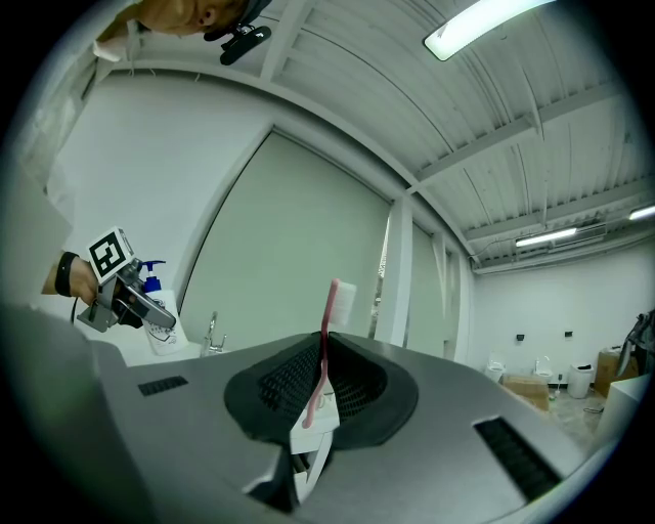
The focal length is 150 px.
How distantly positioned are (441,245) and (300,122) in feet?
7.972

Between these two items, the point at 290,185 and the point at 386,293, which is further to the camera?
the point at 386,293

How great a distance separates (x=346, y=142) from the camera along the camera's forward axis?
132.5 cm

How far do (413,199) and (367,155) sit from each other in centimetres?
84.0

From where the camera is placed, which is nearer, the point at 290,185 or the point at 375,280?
the point at 290,185

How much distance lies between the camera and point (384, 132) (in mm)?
1279

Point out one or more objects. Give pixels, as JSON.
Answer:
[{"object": "pink toothbrush", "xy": [325, 339]}]

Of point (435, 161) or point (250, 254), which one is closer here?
point (250, 254)

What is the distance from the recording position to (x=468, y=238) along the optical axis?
2202mm

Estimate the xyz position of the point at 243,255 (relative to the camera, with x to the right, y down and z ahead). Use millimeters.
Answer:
(-540, -27, 923)

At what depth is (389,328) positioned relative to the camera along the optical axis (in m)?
1.283

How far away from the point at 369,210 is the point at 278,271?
3.753 feet

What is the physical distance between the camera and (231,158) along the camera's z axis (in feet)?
2.605

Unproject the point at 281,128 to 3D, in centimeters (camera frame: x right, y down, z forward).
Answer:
(-41.8, -122.3, 115.3)

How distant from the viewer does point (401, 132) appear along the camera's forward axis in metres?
1.225

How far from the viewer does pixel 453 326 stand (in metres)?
2.040

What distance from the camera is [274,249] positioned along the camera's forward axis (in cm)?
103.3

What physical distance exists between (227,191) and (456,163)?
2.121 m
